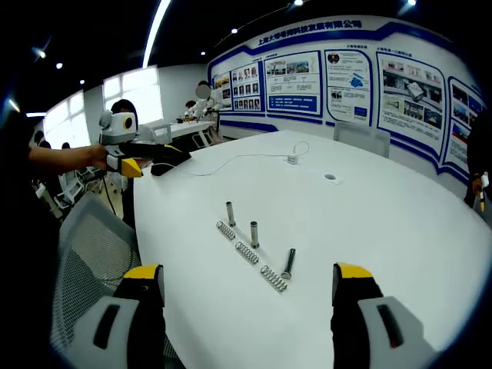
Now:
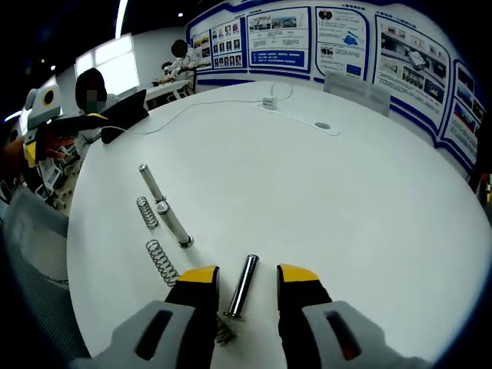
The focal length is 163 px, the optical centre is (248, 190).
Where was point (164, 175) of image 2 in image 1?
hidden
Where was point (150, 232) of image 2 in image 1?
[230, 241]
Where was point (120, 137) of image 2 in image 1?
[170, 173]
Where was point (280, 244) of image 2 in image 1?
[305, 245]
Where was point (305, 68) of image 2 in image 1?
[318, 112]
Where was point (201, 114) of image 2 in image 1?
[242, 165]
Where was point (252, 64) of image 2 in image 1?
[270, 108]
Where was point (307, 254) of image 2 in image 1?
[319, 249]
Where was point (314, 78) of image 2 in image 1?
[325, 122]
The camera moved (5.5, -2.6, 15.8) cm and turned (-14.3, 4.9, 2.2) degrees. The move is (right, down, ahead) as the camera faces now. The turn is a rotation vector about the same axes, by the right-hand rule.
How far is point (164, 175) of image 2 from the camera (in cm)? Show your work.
In image 1: hidden, so can't triangulate
Estimated depth: about 23.3 cm
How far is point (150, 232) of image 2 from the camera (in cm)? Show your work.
In image 1: (230, 241)
Lens distortion: too large to triangulate
Estimated depth: about 16.1 cm
